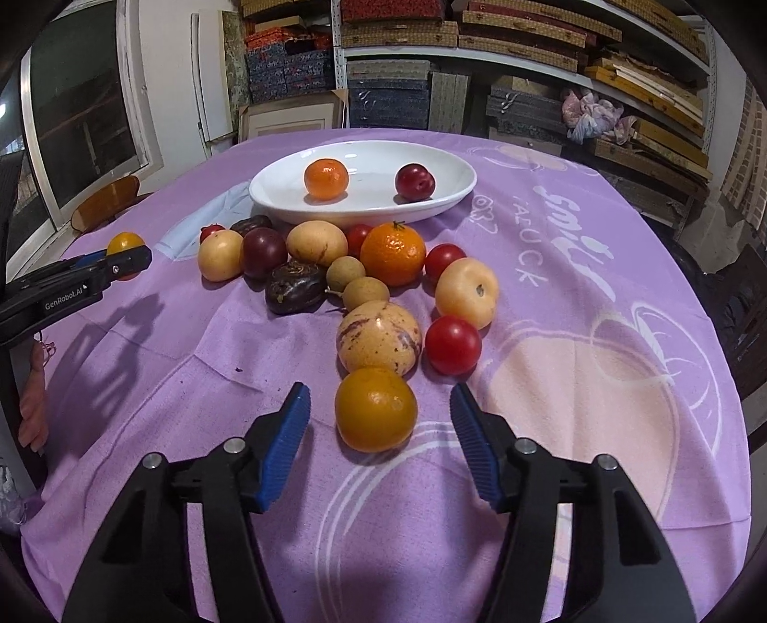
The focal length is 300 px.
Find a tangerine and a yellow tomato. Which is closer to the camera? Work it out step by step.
Tangerine: at (392, 254), depth ≈ 19.2 cm
Yellow tomato: at (377, 407), depth ≈ 11.5 cm
Compare the depths: 11.5 < 19.2
Closer: yellow tomato
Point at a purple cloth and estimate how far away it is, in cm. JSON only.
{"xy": [603, 353], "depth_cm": 16.2}
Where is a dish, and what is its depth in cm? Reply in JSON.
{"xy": [371, 200], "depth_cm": 30.3}
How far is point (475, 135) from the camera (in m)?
1.20
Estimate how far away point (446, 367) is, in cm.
15.1
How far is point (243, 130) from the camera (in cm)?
129.0
